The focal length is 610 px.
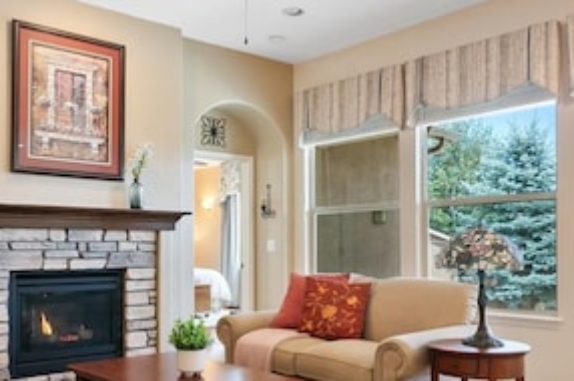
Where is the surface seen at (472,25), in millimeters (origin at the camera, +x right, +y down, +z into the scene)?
(1445, -1264, 5033)

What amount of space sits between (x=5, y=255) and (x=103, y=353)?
1096mm

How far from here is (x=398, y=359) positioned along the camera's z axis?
9.65 feet

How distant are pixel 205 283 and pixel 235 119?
229 centimetres

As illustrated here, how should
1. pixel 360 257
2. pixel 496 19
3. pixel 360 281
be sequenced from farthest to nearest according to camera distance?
pixel 360 257
pixel 496 19
pixel 360 281

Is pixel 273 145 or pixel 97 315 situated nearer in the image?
pixel 97 315

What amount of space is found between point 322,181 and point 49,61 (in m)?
2.81

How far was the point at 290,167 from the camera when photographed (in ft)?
20.9

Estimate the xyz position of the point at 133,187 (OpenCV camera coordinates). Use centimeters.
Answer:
(-124, -1, 492)

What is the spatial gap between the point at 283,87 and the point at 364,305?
3.18m

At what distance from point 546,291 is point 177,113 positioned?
3.27 metres

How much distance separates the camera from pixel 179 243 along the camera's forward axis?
17.4 feet

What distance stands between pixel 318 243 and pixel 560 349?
2.62 meters

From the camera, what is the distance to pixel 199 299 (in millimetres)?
7818

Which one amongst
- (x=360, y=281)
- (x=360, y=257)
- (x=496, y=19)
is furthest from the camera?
(x=360, y=257)

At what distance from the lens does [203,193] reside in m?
9.84

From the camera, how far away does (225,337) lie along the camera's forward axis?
13.3 ft

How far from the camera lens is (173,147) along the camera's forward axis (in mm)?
5291

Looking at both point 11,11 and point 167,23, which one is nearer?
point 11,11

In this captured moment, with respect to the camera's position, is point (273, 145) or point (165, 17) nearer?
point (165, 17)

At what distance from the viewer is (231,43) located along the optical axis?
5897 millimetres

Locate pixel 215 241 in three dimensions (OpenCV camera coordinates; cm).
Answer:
(-110, 81, 934)

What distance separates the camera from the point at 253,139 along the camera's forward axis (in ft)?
22.0
